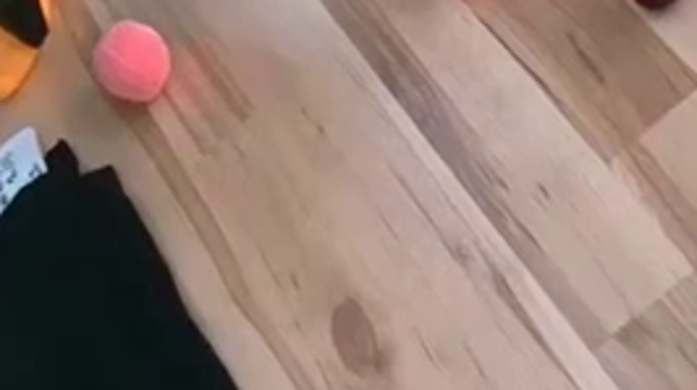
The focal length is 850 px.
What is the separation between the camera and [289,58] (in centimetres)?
36.6

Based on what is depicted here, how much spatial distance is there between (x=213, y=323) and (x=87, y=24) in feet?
0.540

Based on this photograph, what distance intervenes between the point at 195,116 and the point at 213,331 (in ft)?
0.309

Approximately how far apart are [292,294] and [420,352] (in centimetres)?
5.9

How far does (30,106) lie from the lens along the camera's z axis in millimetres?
424

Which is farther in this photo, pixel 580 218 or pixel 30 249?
pixel 30 249

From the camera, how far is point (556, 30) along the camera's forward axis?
1.036 feet

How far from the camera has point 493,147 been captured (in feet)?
1.024

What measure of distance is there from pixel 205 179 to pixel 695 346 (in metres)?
0.207

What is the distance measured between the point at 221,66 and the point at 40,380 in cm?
14.8

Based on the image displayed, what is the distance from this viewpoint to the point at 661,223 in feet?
0.905

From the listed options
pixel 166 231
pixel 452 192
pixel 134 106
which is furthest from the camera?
pixel 134 106

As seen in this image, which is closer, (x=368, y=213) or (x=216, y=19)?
(x=368, y=213)

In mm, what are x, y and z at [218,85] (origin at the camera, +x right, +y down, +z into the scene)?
(-53, -45, 379)

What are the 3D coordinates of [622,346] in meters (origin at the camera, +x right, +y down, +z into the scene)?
(0.090, 0.050, 0.269)

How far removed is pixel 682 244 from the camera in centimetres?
27.0

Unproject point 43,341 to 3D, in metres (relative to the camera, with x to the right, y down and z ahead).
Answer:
(-0.122, 0.060, 0.361)

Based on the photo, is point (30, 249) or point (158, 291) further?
point (30, 249)

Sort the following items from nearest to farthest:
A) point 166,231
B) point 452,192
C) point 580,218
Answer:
point 580,218
point 452,192
point 166,231

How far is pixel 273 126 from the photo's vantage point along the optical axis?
0.359 m

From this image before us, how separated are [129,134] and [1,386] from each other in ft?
0.384

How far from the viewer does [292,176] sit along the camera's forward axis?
34.8cm

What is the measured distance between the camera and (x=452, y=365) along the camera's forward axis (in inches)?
11.54
